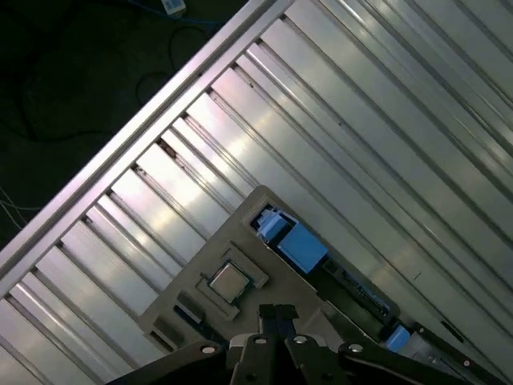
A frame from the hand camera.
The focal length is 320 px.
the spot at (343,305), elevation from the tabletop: 6.1 inches
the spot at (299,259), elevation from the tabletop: 6.3 inches
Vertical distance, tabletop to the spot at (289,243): 6.3 inches
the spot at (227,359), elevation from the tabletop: 9.9 inches
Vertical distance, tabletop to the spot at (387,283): 0.0 inches
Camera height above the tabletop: 14.2 inches
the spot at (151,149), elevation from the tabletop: 0.0 inches
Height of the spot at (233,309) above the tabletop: 0.7 inches
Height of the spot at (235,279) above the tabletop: 0.8 inches
